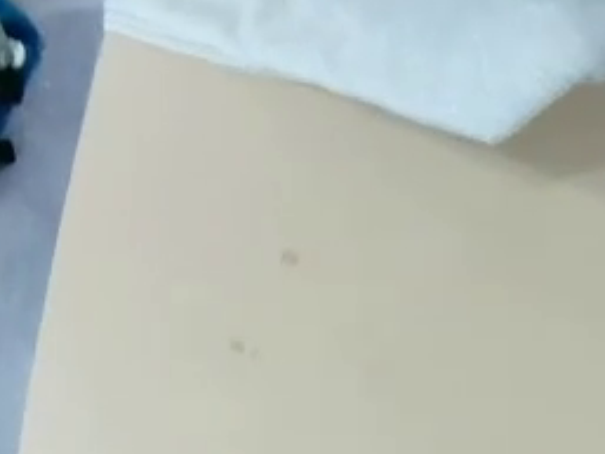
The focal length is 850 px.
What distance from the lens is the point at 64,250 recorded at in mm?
539

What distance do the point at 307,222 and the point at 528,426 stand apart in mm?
150

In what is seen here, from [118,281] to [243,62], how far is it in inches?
6.11

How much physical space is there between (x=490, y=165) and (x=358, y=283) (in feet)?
0.286

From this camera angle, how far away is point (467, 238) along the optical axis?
375 mm

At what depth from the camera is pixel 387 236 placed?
0.399 m

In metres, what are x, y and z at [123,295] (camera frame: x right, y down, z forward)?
(-0.108, 0.041, 0.504)

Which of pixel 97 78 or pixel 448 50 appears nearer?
pixel 448 50

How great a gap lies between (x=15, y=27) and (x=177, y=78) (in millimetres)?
1744

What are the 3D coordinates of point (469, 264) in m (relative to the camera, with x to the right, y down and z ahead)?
(0.074, 0.017, 0.373)

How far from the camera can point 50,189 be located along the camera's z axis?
1.914m

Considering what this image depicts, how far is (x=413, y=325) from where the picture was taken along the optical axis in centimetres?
38.9

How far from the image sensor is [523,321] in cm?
35.7

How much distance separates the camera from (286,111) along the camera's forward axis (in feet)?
1.432

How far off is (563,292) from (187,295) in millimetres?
217

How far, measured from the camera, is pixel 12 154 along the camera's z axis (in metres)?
2.007

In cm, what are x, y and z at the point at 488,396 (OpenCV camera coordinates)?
(8.2, 7.5, 36.5)

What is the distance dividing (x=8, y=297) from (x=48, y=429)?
155.1cm

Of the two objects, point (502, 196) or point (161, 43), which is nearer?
point (502, 196)

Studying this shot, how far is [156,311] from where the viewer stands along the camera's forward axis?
19.22 inches

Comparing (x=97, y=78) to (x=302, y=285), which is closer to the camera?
(x=302, y=285)
